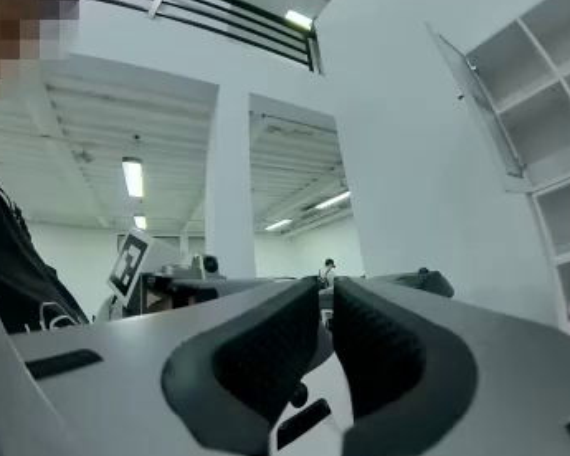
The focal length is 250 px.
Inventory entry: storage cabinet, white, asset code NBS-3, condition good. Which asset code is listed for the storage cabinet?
The storage cabinet's asset code is NBS-3.
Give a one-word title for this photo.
Gripper
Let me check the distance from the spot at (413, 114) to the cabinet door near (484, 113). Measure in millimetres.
793 mm
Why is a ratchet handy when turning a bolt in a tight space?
It lets you swing the handle back and forth without taking the socket off the bolt.
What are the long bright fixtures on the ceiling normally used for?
They are normally used to light up a room.
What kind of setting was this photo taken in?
It was taken indoors, in a room with white walls and ceiling lights.
